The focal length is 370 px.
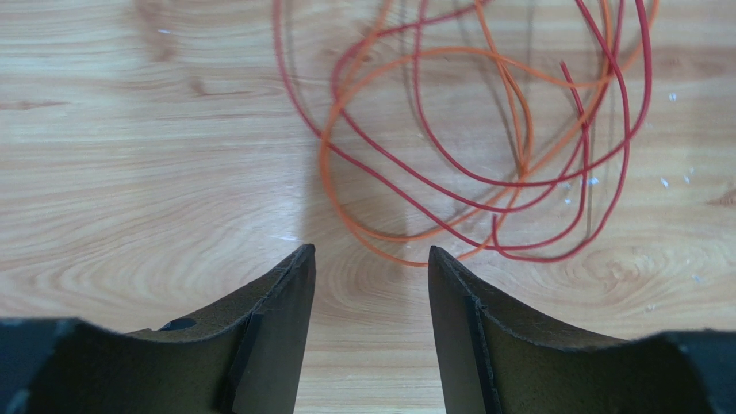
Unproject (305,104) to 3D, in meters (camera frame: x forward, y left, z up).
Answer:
(0.168, 0.030, 0.048)

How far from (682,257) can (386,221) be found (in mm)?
152

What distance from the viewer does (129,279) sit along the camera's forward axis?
0.18 m

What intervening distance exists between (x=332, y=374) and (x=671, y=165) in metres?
0.20

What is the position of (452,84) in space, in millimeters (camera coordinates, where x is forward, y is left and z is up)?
(169, -36, 57)

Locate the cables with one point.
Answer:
[505,183]

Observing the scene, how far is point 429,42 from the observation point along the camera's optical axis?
6.51 inches

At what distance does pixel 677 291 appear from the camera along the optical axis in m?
0.19

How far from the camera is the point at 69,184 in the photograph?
169 mm

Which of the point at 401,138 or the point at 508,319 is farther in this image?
the point at 401,138

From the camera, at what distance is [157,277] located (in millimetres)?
178

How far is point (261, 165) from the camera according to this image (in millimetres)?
171

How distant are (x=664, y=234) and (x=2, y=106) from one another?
0.32 m

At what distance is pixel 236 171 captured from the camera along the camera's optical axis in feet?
0.56

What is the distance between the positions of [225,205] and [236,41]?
73 millimetres

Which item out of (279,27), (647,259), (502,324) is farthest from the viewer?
(647,259)

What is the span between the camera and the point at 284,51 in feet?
0.54

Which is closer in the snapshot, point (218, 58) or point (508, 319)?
point (508, 319)
